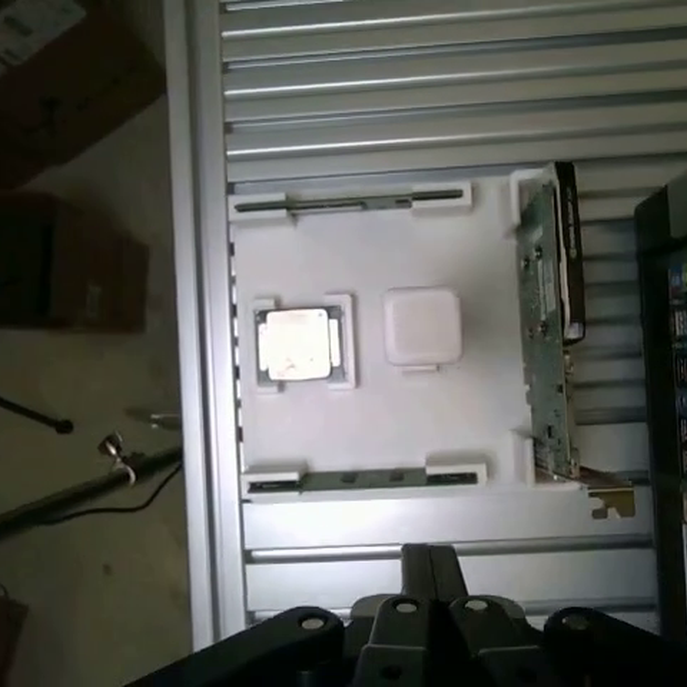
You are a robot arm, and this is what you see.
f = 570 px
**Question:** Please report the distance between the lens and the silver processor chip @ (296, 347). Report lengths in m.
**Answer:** The silver processor chip @ (296, 347) has a depth from the camera of 0.342 metres.

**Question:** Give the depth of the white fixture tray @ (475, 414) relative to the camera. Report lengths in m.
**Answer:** Looking through the camera, the white fixture tray @ (475, 414) is about 0.346 metres away.

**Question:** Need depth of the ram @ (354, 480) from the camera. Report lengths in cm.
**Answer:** In this image, the depth of the ram @ (354, 480) is roughly 33.7 centimetres.

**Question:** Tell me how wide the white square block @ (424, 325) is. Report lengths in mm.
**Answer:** Measured across, the white square block @ (424, 325) comes to 28 millimetres.

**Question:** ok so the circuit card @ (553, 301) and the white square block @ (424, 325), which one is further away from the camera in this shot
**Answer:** From the camera's viewpoint, the farther of the circuit card @ (553, 301) and the white square block @ (424, 325) is the circuit card.

